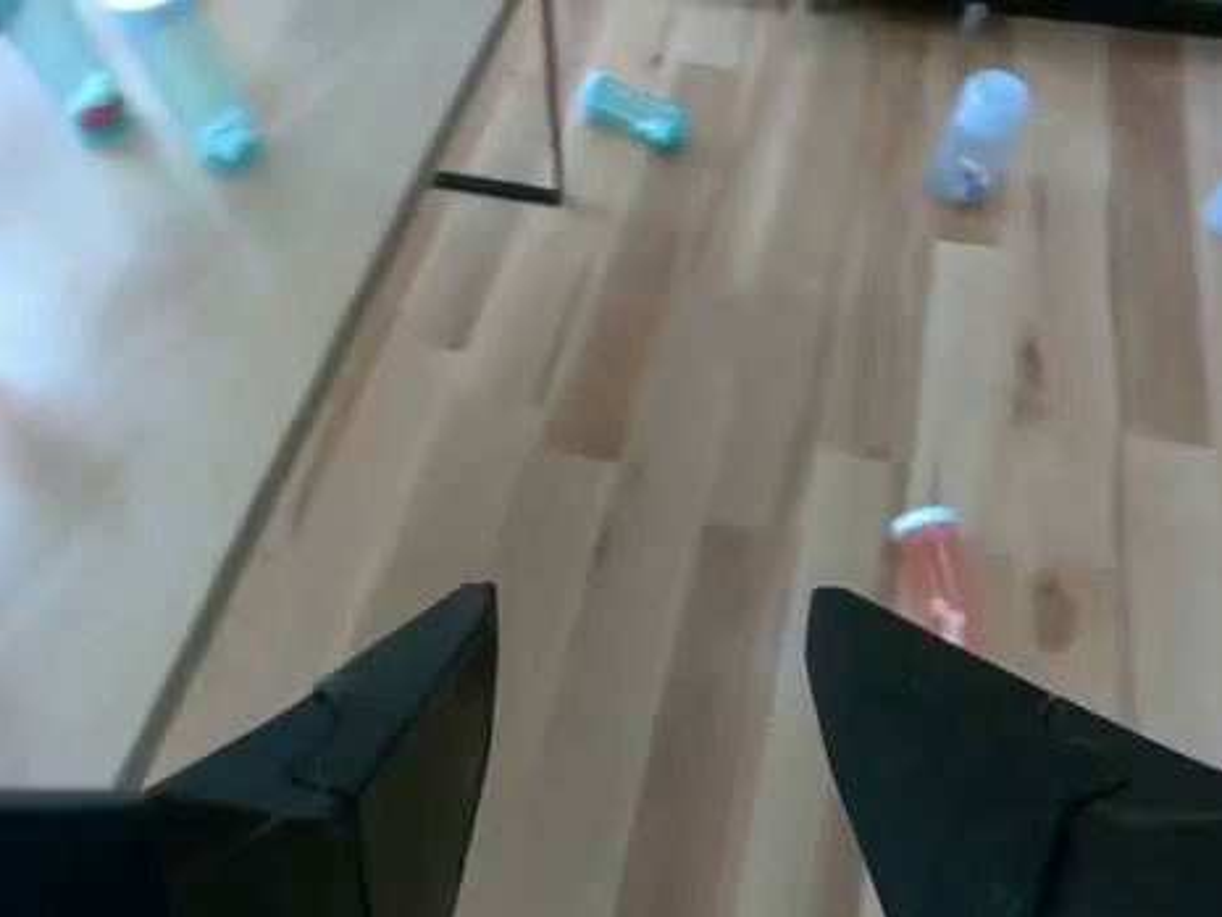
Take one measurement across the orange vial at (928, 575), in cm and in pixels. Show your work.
Physical size ≈ 2.8 cm
Opposite edges: (896, 577), (964, 574)
Size in pixels = √((964 − 896)² + (577 − 574)²) = 68 px
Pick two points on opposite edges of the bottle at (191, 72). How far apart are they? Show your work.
Physical size ≈ 2.3 cm
Opposite edges: (160, 91), (221, 54)
Size in pixels = √((221 − 160)² + (91 − 54)²) = 71 px
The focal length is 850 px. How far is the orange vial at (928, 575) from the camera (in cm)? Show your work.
Depth = focal length × physical size ÷ size in pixels = 850 × 2.8 ÷ 68 = 35.0 cm
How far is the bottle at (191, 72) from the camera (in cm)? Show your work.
Depth = focal length × physical size ÷ size in pixels = 850 × 2.3 ÷ 71 = 27.5 cm
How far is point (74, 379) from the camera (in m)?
0.253
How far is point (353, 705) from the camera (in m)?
0.071
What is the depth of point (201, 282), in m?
0.267
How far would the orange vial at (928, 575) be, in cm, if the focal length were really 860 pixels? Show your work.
Depth = focal length × physical size ÷ size in pixels = 860 × 2.8 ÷ 68 = 35.4 cm
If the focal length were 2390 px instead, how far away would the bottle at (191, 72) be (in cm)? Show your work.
Depth = focal length × physical size ÷ size in pixels = 2390 × 2.3 ÷ 71 = 77.4 cm
